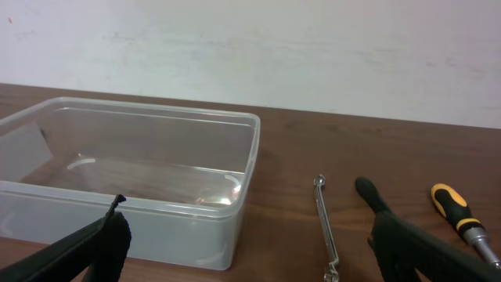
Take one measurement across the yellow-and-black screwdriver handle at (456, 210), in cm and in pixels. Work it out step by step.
Actual size ≈ 6.7 cm
Endpoints: (434, 185), (471, 228)
Size in the image = sqrt((471 - 434)^2 + (228 - 185)^2) = 57 px
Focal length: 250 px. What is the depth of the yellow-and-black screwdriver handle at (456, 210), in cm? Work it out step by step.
Depth = focal length * actual size / size in the image = 250 * 6.7 / 57 = 29.4 cm
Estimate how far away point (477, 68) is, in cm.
50.1
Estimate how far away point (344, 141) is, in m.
0.493
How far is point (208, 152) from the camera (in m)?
0.373
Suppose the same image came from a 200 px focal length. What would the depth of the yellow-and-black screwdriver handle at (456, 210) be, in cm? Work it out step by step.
Depth = focal length * actual size / size in the image = 200 * 6.7 / 57 = 23.5 cm
